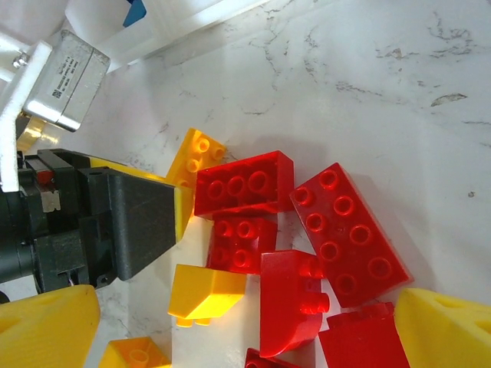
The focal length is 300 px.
Prompt: Sweeping your eyes left to right across the picture, which one do you see second, the yellow brick seen at 132,353 or the longer red lego seen at 362,266?
Response: the longer red lego

Prompt: If a sensor reports each object's distance from the lens in meters, which reading would be higher, the yellow brick seen at 132,353 or the longer red lego seen at 362,266?
Response: the yellow brick

Prompt: Suppose a robot drags the yellow brick seen at 132,353 a little to the left. Relative to the image, is that away from the centre or toward the centre?
Response: away from the centre

Prompt: To carry the longer red lego seen at 362,266 over to the yellow lego seen at 205,293, should the arm head toward the left side of the frame?
Response: yes

